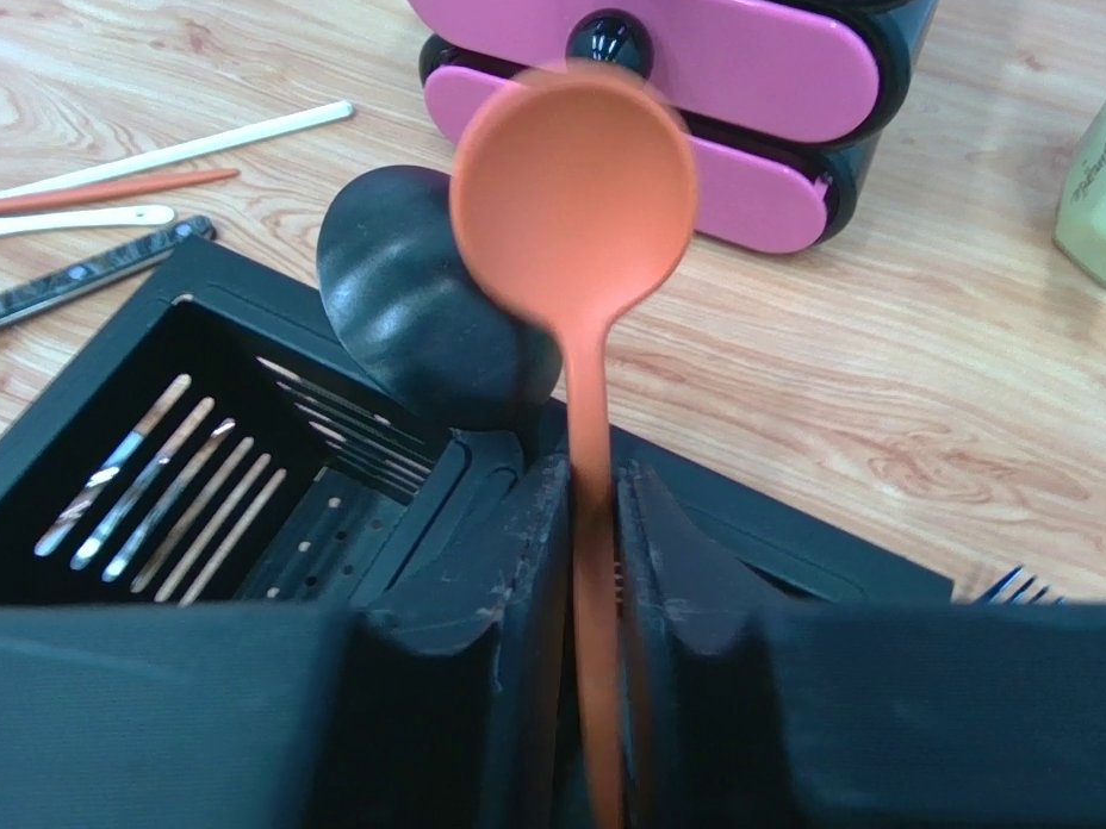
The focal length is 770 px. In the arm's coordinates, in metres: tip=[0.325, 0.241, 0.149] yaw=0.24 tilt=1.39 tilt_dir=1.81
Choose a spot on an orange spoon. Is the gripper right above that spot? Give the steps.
Orange spoon: pixel (572, 204)
Spot straight below the gripper: (591, 485)
Offset right in the image: about -0.003 m
Offset up in the image: about 0.027 m
Image right, in the arm's axes = (cos(yaw), sin(yaw)) = (cos(0.24), sin(0.24)) = (0.971, 0.238)
Image up, in the arm's axes = (-sin(yaw), cos(yaw)) = (-0.238, 0.971)
Move = offset right * image right + offset up * image up = -0.003 * (0.971, 0.238) + 0.027 * (-0.238, 0.971) = (-0.009, 0.026) m
New position = tip + move = (0.325, 0.241) + (-0.009, 0.026) = (0.316, 0.267) m
Distance to move = sqrt((-0.009)^2 + 0.026^2) = 0.028 m
Lined up (within 0.02 m)? 0.028 >= 0.02, so no
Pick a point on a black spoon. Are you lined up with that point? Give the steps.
Black spoon: pixel (415, 319)
Spot straight below the gripper: (591, 485)
Offset right in the image: about -0.030 m
Offset up in the image: about 0.019 m
Image right, in the arm's axes = (cos(yaw), sin(yaw)) = (cos(0.24), sin(0.24)) = (0.971, 0.238)
Image up, in the arm's axes = (-sin(yaw), cos(yaw)) = (-0.238, 0.971)
Move = offset right * image right + offset up * image up = -0.030 * (0.971, 0.238) + 0.019 * (-0.238, 0.971) = (-0.034, 0.011) m
New position = tip + move = (0.325, 0.241) + (-0.034, 0.011) = (0.291, 0.252) m
Distance to move = sqrt((-0.034)^2 + 0.011^2) = 0.036 m
Lined up (within 0.02 m)? 0.036 >= 0.02, so no
